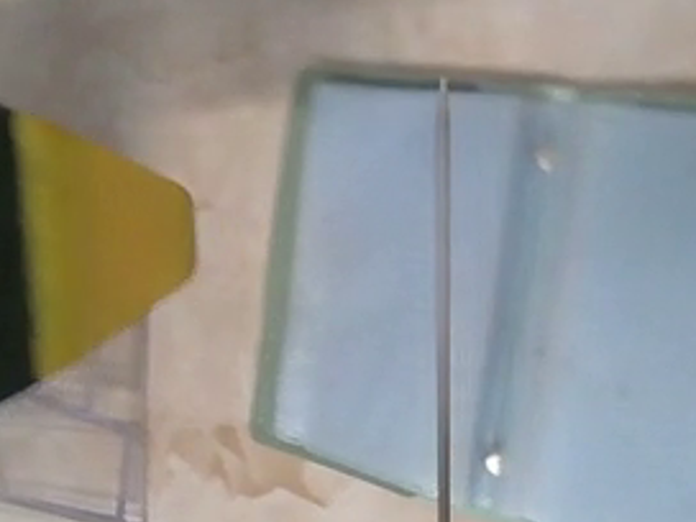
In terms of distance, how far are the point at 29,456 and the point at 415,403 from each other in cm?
16.6

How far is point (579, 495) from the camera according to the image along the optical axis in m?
0.22

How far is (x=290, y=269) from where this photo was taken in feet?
0.93

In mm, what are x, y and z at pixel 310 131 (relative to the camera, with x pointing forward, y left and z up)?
(281, 10, 36)

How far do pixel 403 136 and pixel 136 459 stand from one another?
0.449ft

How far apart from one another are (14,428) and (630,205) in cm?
24.1

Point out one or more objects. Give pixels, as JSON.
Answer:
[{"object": "thin stiff card", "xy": [443, 310]}]

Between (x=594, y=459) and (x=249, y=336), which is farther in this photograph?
(x=249, y=336)

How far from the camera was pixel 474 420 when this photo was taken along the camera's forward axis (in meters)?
0.23

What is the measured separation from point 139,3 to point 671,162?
191 mm

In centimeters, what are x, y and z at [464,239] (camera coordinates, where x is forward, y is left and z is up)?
(24.0, -2.8, 0.5)

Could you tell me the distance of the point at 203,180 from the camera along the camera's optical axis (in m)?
0.31

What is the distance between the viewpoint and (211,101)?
308 mm

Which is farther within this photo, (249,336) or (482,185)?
(249,336)

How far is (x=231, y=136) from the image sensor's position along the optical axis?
0.988ft

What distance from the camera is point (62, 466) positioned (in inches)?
13.55

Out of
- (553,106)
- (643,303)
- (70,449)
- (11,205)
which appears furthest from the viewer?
(70,449)

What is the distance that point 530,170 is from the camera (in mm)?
234
